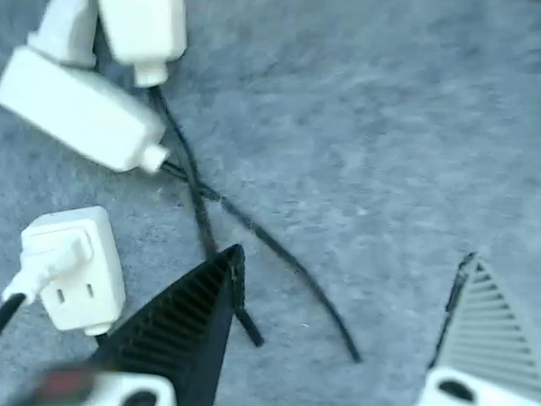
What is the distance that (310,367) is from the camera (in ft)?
0.64

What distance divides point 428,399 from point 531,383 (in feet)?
0.07

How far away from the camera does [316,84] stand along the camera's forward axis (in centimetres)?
14.8

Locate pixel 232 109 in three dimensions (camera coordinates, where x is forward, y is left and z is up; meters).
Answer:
(0.154, 0.015, 0.035)

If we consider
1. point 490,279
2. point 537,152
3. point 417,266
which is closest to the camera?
point 490,279

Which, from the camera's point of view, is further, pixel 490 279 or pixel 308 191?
pixel 308 191

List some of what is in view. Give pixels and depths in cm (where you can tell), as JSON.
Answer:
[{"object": "white plug", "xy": [51, 255], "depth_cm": 15.2}, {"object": "white socket", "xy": [78, 272], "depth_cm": 16.5}, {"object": "black cable", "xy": [272, 244]}]

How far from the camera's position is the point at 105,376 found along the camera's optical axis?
0.08 metres

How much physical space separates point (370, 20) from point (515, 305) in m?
0.10

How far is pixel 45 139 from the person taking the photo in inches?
6.46

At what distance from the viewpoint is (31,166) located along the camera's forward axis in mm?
169

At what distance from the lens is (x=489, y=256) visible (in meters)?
0.17

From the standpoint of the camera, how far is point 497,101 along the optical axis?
0.15 m

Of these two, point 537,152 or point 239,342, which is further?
point 239,342

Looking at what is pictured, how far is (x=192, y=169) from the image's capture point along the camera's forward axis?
0.14 metres

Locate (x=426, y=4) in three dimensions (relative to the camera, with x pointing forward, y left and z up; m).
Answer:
(0.136, -0.052, 0.066)

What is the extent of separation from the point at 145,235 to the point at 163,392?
11.1 cm

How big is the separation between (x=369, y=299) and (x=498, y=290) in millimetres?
81
